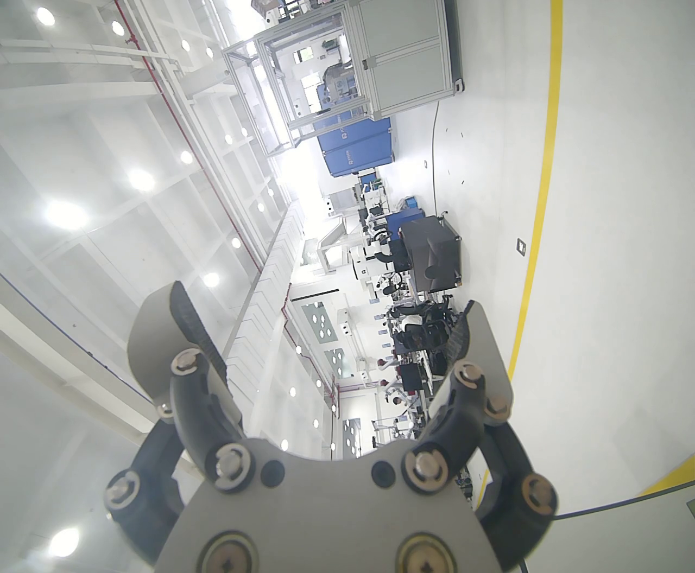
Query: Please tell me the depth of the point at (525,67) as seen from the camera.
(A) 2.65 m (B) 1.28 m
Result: (B)
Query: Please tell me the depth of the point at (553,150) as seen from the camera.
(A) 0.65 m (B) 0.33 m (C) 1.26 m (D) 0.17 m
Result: (C)
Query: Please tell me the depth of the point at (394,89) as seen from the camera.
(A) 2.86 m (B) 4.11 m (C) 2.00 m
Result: (C)
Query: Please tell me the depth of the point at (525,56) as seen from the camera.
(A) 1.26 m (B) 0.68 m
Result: (A)
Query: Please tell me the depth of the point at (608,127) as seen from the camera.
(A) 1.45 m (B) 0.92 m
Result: (B)
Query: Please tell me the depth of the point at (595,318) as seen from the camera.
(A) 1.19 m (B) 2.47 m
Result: (A)
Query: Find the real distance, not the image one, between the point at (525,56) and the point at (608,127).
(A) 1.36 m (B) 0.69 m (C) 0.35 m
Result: (B)
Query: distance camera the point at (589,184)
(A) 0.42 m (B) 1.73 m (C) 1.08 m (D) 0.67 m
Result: (C)
